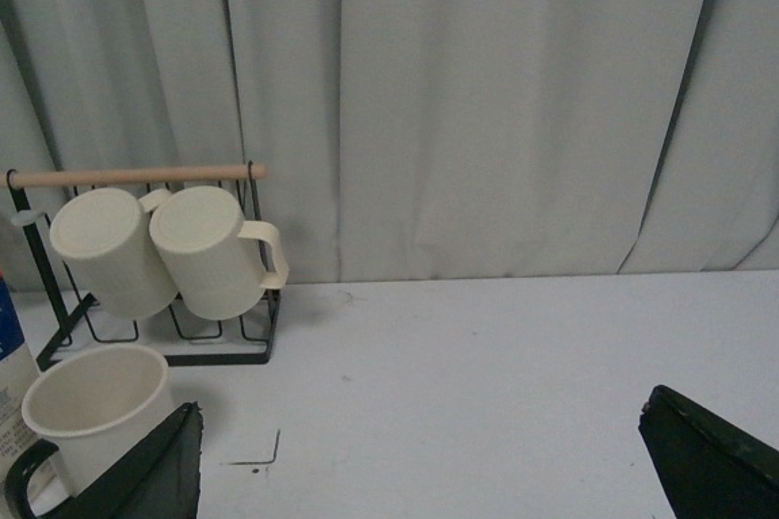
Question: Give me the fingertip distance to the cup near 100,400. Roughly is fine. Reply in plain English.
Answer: Roughly 15 inches.

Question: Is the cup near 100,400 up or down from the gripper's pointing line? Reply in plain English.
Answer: It's down.

